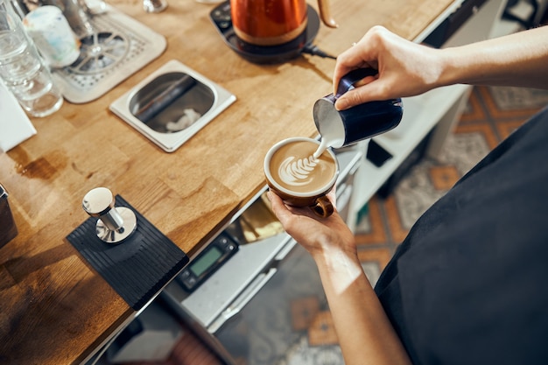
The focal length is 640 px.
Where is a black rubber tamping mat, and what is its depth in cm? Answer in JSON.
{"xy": [131, 258], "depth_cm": 80.6}
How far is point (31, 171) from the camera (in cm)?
88.5
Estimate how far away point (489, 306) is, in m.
0.631
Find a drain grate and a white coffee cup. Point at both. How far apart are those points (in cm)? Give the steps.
Drain grate: pixel (108, 56), depth ≈ 101.8 cm
White coffee cup: pixel (52, 36), depth ≈ 95.7 cm
Difference in the image plane ≈ 7.0 cm
Depth difference = 101.8 - 95.7 = 6.1 cm
Straight-line distance = sqrt(difference in the image plane^2 + depth difference^2) = sqrt(7.0^2 + 6.1^2) = 9.3 cm
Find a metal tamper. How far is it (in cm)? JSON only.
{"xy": [108, 215], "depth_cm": 80.0}
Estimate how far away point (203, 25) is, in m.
1.058
